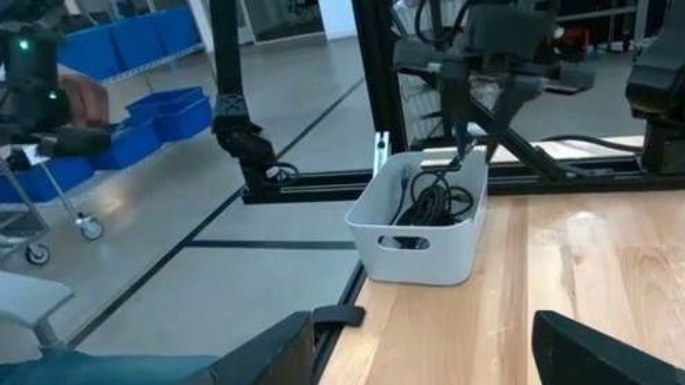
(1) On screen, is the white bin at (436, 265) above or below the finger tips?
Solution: Above.
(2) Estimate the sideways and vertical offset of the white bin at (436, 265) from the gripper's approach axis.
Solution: 0.052m to the right, then 0.126m down.
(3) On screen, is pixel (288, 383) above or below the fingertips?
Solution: Below.
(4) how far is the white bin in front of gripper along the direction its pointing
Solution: Approx. 0.346m.
